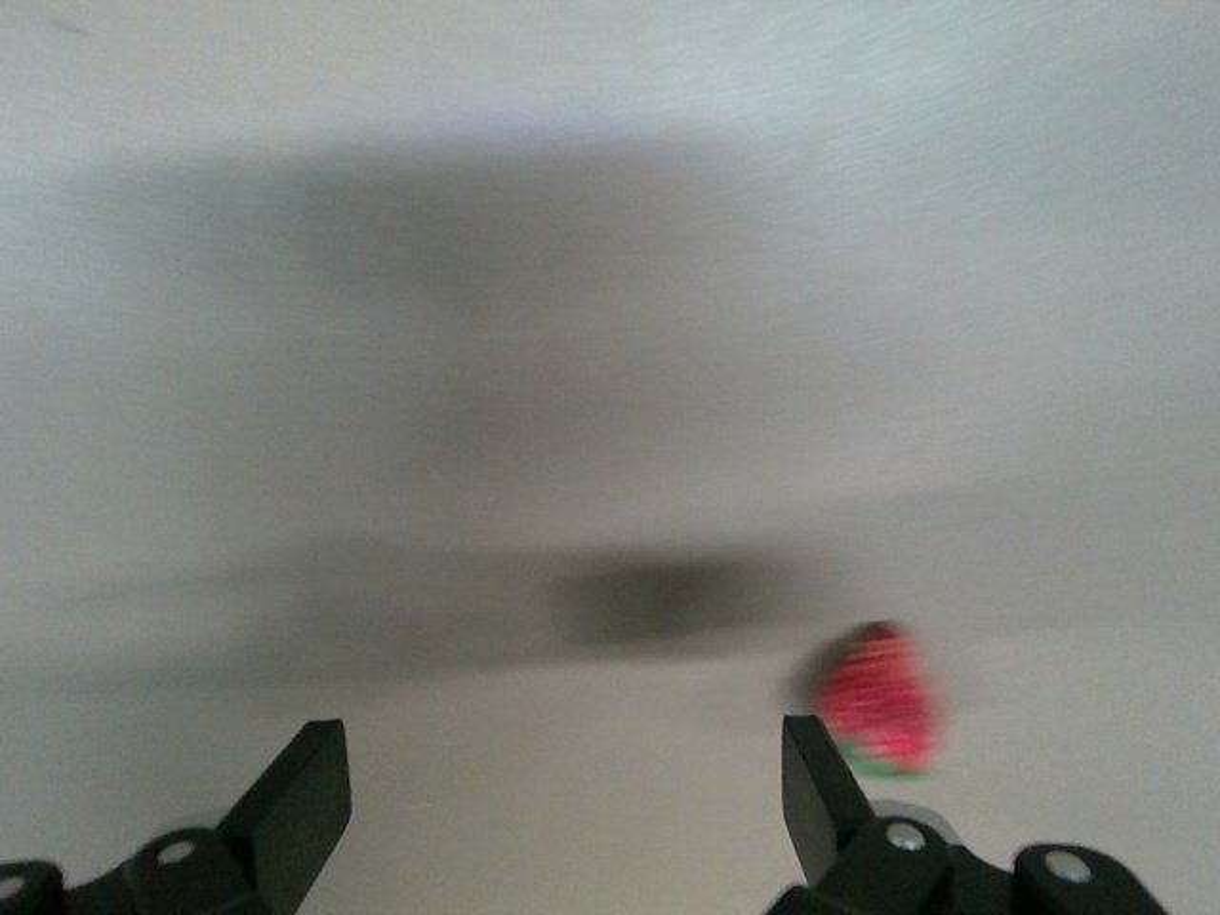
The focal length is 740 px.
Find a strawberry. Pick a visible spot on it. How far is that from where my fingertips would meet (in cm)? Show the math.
Where the fingertips would meet: at (566, 729), depth ~ 16.4 cm
Strawberry: at (874, 700), depth ~ 18.0 cm
Ahead = object depth - fingertip depth = 18.0 - 16.4 = 1.6 cm
Right of the fingertips ~ 7.4 cm
Down from the fingertips ~ -0.1 cm
Straight-line distance = sqrt(ahead**2 + right**2 + down**2) = sqrt(1.6**2 + 7.4**2 + (-0.1)**2) = 7.6 cm
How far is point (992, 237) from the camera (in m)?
0.158
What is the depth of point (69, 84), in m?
0.150
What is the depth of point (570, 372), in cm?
17.1
